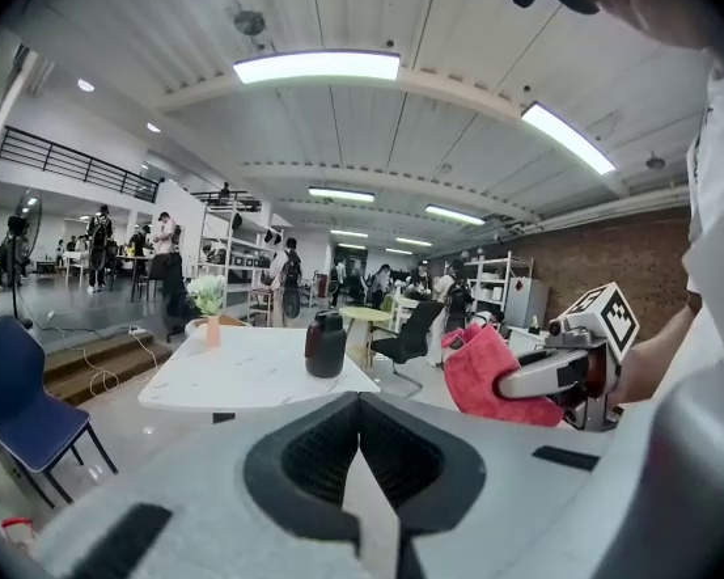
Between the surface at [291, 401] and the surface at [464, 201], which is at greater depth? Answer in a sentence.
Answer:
Of the surface at [291, 401] and the surface at [464, 201], the one sitting further away is the surface at [464, 201].
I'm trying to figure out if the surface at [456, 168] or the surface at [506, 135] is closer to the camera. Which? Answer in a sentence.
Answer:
In this photo, of the surface at [456, 168] and the surface at [506, 135], the one closer to the camera is the surface at [506, 135].
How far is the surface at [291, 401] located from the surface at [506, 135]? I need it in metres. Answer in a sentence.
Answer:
Measured in 3D, the distance from the surface at [291, 401] to the surface at [506, 135] is 2.99 m.
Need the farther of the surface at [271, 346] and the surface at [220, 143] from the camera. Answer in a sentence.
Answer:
For the surface at [271, 346] versus the surface at [220, 143], the deeper object is the surface at [220, 143].
